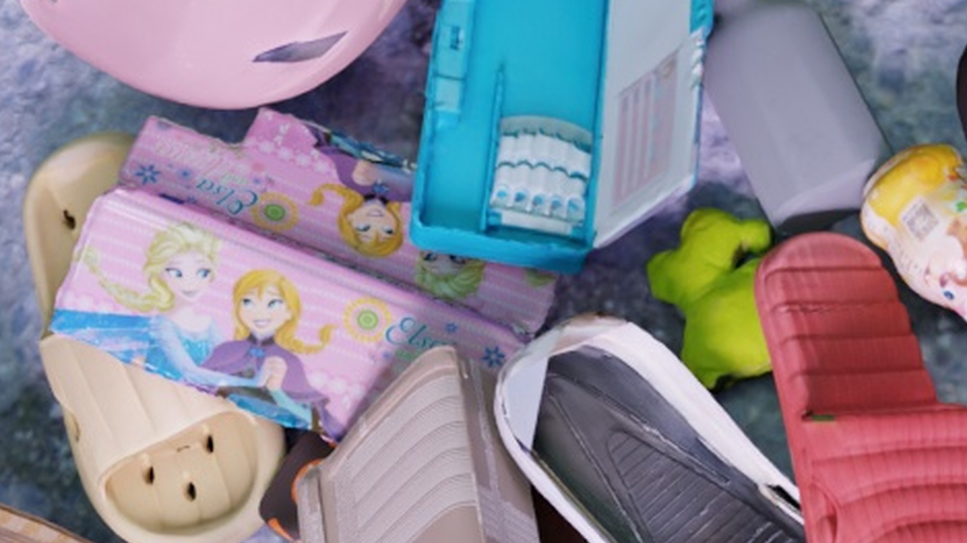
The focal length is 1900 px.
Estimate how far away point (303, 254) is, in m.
0.92
